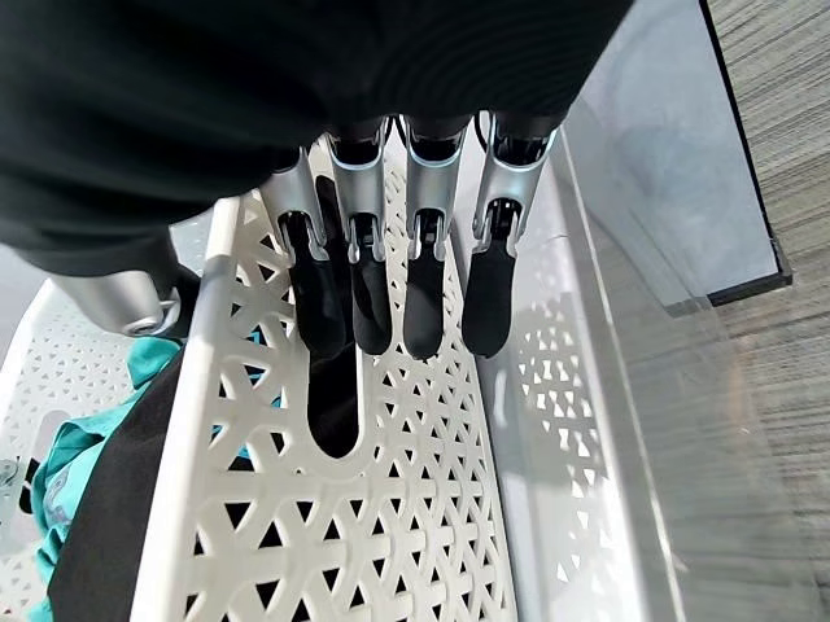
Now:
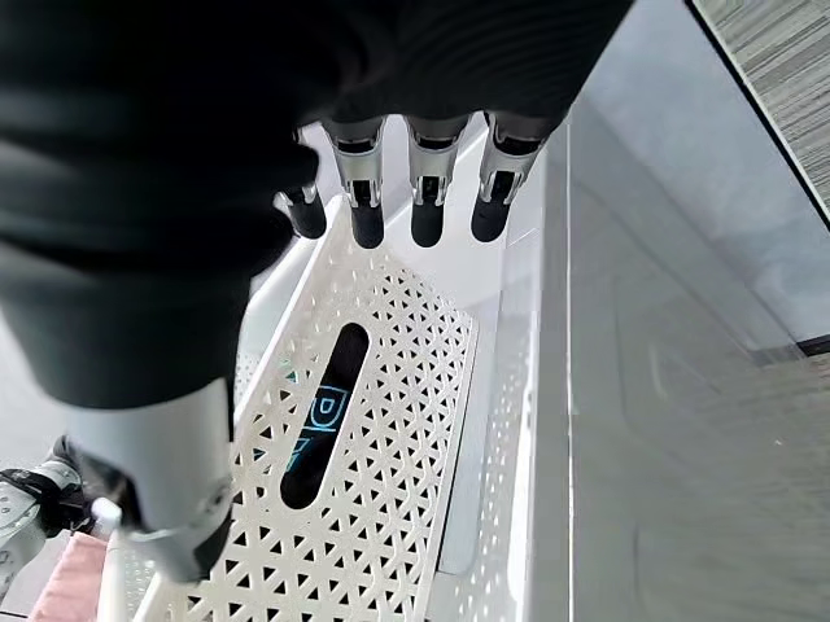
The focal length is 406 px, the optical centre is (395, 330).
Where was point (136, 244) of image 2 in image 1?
on the gripper
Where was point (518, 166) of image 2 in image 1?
moved
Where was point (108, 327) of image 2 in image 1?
on the gripper
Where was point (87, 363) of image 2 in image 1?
on the gripper
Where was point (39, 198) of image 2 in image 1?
on the gripper
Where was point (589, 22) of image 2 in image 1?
on the gripper
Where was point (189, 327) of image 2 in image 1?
on the gripper
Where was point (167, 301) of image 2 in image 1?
on the gripper
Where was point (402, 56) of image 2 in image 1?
on the gripper
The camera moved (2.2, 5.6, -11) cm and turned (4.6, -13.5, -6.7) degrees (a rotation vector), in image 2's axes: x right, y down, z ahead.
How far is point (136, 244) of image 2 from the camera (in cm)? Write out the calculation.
Same point in image 1: it moves with the camera, so can't triangulate
Depth ≈ 4.7 cm
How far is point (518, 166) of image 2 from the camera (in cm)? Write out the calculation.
Same point in image 1: it moved, so can't triangulate
Depth ≈ 13.3 cm
